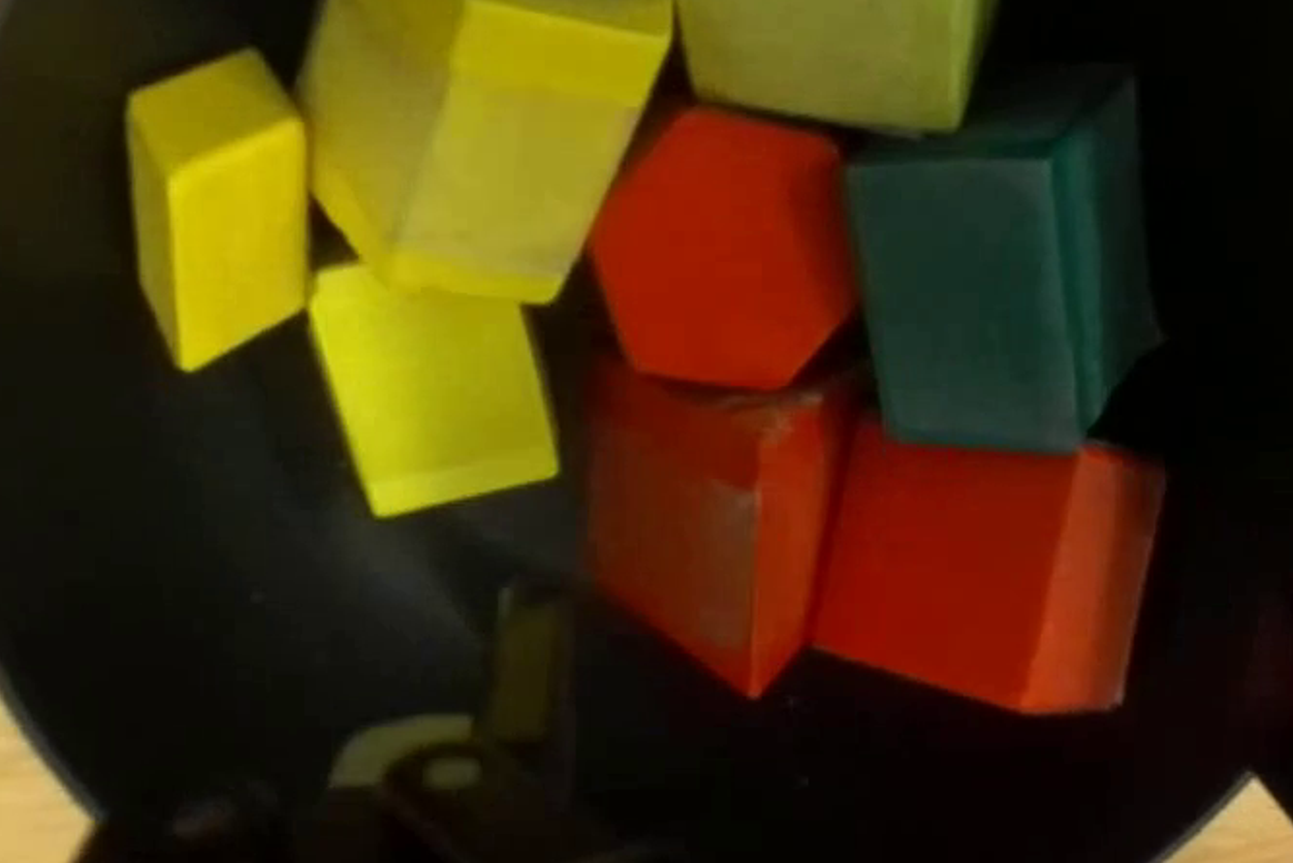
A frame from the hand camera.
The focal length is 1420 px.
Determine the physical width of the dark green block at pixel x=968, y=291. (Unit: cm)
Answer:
3.8
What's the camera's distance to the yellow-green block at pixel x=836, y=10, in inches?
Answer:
6.3
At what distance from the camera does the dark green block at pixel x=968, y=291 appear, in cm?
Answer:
17.2
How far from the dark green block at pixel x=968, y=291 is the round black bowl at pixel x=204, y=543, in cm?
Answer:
10.9
